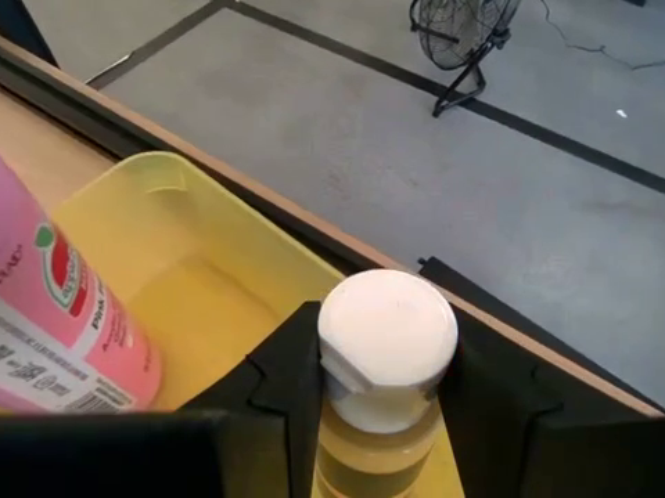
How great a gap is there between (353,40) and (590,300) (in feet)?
4.097

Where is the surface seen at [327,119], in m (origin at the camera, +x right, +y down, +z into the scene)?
(-0.016, -0.431, 1.495)

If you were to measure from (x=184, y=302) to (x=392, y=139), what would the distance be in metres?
1.322

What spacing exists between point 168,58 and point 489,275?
4.418 feet

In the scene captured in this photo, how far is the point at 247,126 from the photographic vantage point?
146.6 centimetres

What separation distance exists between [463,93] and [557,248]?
0.643 metres

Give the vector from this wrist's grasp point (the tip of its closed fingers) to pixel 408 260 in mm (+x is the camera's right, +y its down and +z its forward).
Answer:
(192, 14, 1111)

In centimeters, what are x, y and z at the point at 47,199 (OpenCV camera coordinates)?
(-16.2, -2.8, 25.7)

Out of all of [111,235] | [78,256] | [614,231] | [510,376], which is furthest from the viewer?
[614,231]

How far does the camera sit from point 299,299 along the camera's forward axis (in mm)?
205

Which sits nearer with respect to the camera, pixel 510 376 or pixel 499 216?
pixel 510 376

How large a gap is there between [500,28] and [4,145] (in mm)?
1339

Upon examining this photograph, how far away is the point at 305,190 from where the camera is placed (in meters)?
1.335

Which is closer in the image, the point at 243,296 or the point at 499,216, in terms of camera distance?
the point at 243,296

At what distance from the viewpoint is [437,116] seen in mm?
1521

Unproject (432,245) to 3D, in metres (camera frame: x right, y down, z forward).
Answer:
(0.279, -0.010, 1.250)

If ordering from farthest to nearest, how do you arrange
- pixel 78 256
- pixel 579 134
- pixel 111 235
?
pixel 579 134 → pixel 111 235 → pixel 78 256

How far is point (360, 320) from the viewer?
0.086 metres

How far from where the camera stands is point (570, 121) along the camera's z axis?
153.8cm

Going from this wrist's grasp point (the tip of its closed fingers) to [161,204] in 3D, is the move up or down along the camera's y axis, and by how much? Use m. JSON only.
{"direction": "up", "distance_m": 0.038}

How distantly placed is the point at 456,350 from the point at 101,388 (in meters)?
0.128

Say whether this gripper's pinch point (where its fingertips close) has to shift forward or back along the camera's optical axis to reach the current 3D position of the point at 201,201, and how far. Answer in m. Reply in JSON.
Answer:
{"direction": "forward", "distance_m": 0.088}

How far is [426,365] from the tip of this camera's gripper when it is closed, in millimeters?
29

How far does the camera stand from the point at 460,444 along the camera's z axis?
0.086 meters

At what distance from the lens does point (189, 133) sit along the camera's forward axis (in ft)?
4.731

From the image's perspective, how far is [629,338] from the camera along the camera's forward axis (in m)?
1.121

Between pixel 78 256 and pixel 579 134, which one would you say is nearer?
pixel 78 256
